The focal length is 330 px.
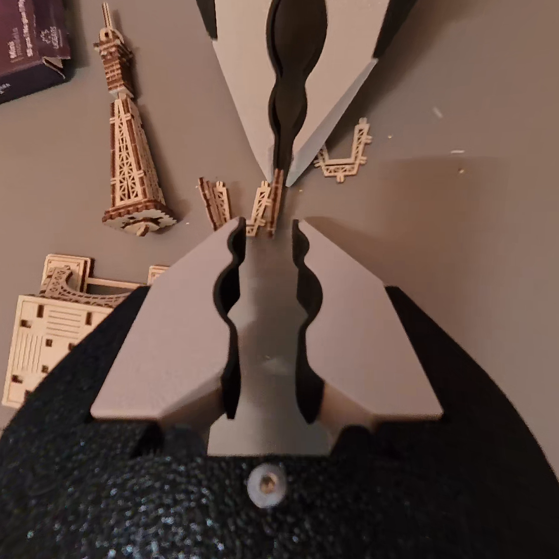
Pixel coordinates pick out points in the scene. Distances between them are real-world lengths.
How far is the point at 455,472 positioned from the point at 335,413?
22mm

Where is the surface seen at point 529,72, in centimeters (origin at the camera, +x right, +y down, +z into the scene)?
(11.8, -9.8, 15.4)

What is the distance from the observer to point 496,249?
0.16 meters

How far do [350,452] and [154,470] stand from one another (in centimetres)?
3.2

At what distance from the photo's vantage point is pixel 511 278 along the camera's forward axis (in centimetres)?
15.5

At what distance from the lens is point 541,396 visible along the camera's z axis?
154mm

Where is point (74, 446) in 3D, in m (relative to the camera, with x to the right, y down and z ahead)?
(-0.036, 0.029, 0.060)

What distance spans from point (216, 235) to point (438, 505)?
0.311ft

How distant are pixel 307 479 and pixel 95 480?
3.3cm

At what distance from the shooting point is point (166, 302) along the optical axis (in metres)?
0.09

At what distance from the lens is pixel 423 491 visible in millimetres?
52

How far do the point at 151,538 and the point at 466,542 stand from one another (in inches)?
1.66

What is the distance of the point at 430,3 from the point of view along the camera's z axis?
0.520ft

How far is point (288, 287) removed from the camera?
166 mm

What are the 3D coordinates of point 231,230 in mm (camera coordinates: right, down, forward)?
(-18, -19, 121)

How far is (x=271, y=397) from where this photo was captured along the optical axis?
166mm

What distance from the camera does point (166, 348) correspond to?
77mm
